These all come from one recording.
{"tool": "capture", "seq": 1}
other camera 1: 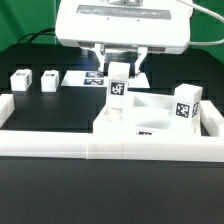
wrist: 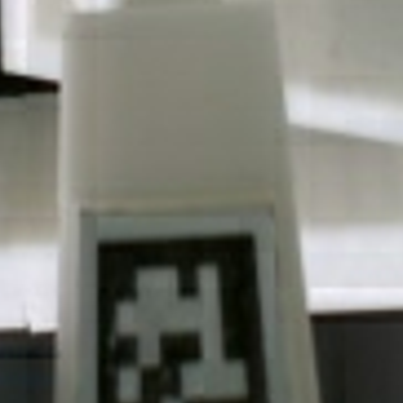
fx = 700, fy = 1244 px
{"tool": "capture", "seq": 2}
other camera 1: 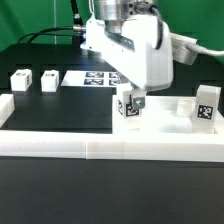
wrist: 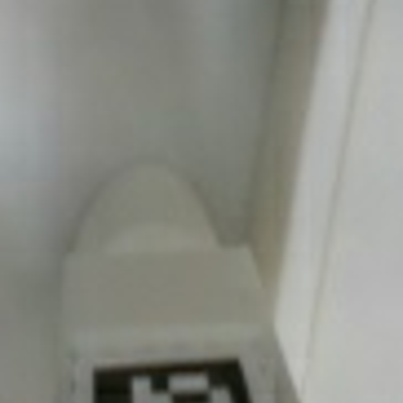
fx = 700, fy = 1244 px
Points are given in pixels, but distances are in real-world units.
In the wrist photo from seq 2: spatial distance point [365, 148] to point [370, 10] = 0.013 m
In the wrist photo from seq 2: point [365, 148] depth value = 0.121 m
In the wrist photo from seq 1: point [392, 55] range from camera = 0.159 m
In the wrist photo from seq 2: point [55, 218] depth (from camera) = 0.142 m
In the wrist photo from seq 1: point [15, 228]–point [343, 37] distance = 0.084 m
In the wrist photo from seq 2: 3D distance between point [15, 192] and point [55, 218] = 0.009 m
